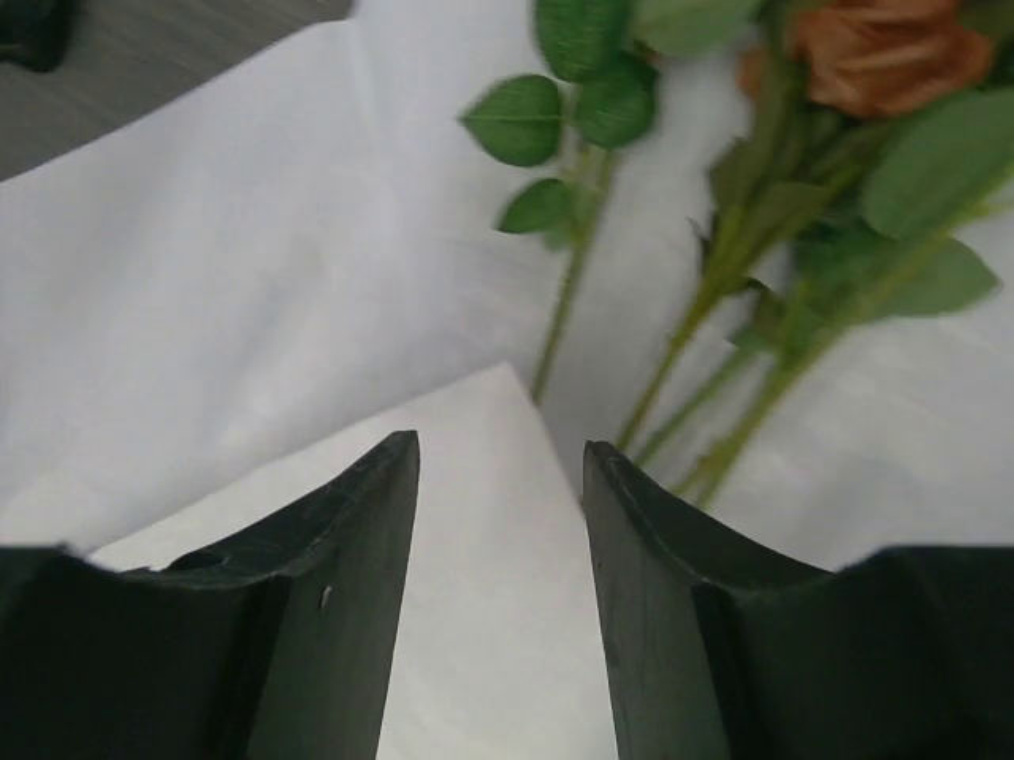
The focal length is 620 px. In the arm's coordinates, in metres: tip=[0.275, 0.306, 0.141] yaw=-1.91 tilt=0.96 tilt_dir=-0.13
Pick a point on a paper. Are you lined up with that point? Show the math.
Paper: at (498, 673)
Going straight down, the gripper lands at: (583, 435)
Offset right in the image ≈ -0.039 m
Offset up in the image ≈ -0.107 m
Image right, in the arm's axes = (cos(yaw), sin(yaw)) = (cos(-1.91), sin(-1.91)) = (-0.333, -0.943)
Image up, in the arm's axes = (-sin(yaw), cos(yaw)) = (0.943, -0.333)
Move = offset right × image right + offset up × image up = -0.039 × (-0.333, -0.943) + (-0.107) × (0.943, -0.333) = (-0.088, 0.072) m
Goal = tip + move = (0.275, 0.306) + (-0.088, 0.072) = (0.187, 0.378) m
Distance to move = √((-0.088)² + 0.072²) = 0.114 m
Lined up (within 0.02 m)? 0.114 ≥ 0.02, so no
